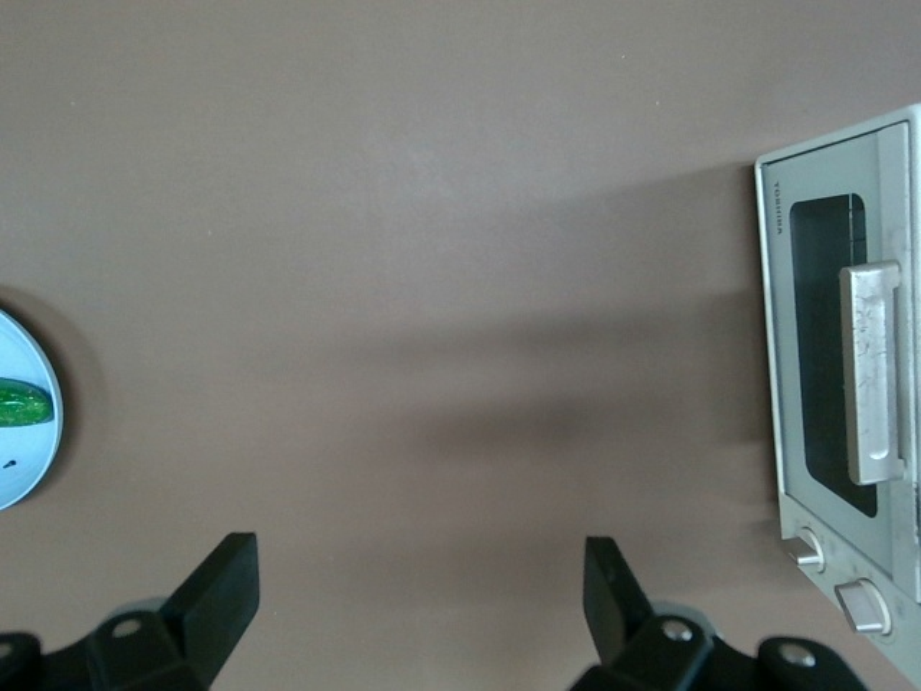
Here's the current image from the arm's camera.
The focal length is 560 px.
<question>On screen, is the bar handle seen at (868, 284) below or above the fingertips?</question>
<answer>Above.</answer>
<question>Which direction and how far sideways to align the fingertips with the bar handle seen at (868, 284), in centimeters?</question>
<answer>Right: 24.0 centimeters.</answer>
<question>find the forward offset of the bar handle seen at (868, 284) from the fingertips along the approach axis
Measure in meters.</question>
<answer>Roughly 0.173 meters.</answer>
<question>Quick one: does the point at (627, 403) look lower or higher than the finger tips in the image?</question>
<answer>Higher.</answer>
